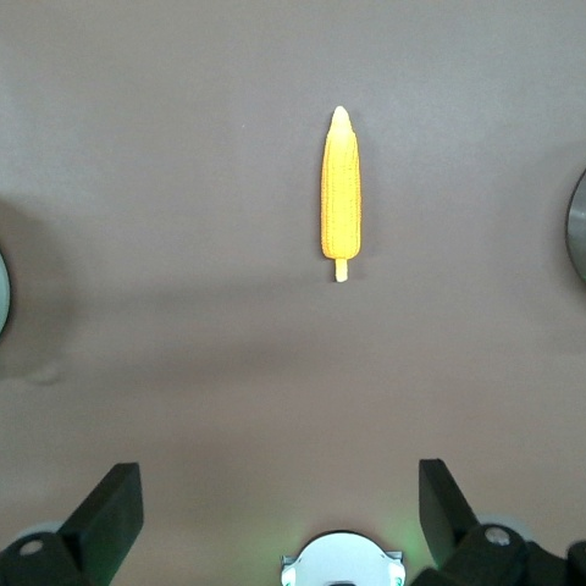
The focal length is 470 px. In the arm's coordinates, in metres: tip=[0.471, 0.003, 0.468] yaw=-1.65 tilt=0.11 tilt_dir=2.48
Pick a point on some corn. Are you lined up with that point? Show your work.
Corn: pixel (341, 194)
Where the gripper would land: (322, 266)
Gap right in the image ≈ 0.025 m
Gap up in the image ≈ 0.093 m
Image right, in the arm's axes = (cos(yaw), sin(yaw)) = (cos(-1.65), sin(-1.65)) = (-0.079, -0.997)
Image up, in the arm's axes = (-sin(yaw), cos(yaw)) = (0.997, -0.079)
Move = gap right × image right + gap up × image up = 0.025 × (-0.079, -0.997) + 0.093 × (0.997, -0.079) = (0.091, -0.032) m
Goal = tip + move = (0.471, 0.003) + (0.091, -0.032) = (0.562, -0.029) m
Length of the move = √(0.091² + (-0.032)²) = 0.096 m
Lined up (within 0.02 m)? 0.096 ≥ 0.02, so no
